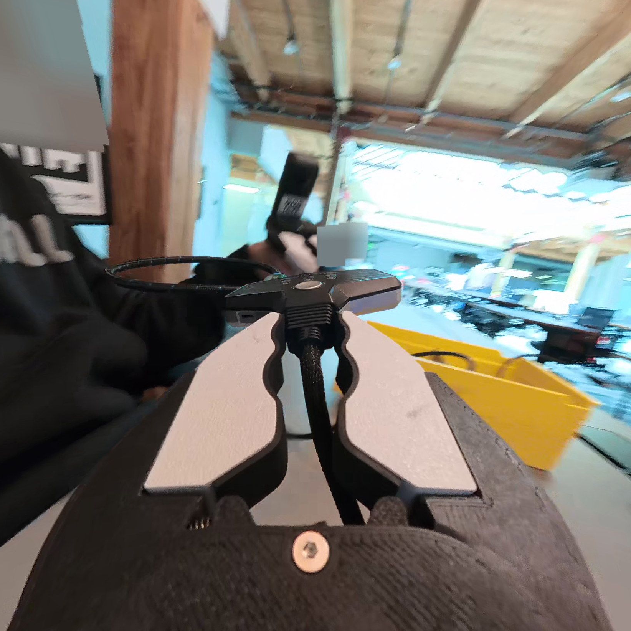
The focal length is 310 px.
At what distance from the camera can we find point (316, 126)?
5.172 m

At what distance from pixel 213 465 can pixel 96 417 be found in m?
0.259

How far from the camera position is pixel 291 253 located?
0.368 m

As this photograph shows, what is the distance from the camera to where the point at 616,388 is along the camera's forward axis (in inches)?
164.06

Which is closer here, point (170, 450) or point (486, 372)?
point (170, 450)

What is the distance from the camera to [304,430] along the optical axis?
35.7 cm

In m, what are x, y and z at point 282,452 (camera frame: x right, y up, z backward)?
(-0.008, -0.034, -0.073)

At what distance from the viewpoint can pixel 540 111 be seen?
3.999 meters

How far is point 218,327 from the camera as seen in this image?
0.453m

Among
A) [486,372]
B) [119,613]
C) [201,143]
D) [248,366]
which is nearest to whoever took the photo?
[119,613]

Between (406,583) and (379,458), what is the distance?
0.025 m

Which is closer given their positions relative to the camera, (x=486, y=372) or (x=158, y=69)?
(x=486, y=372)

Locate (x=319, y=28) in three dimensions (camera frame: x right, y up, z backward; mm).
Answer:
(43, 3192, -3716)

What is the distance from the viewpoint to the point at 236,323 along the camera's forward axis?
0.174 m

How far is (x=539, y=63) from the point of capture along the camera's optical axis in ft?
11.973

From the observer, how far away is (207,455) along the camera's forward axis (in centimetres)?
6.7

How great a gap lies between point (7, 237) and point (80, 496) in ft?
1.252

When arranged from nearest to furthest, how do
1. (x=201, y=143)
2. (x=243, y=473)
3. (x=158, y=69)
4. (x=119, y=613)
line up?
(x=119, y=613)
(x=243, y=473)
(x=158, y=69)
(x=201, y=143)

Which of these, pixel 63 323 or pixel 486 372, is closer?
pixel 63 323

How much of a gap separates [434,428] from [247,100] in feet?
20.016

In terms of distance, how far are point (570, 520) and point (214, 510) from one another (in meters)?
0.391

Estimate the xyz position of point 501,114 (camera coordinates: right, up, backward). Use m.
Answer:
(2.688, 2.863, -4.745)

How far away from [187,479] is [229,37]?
531.6 centimetres
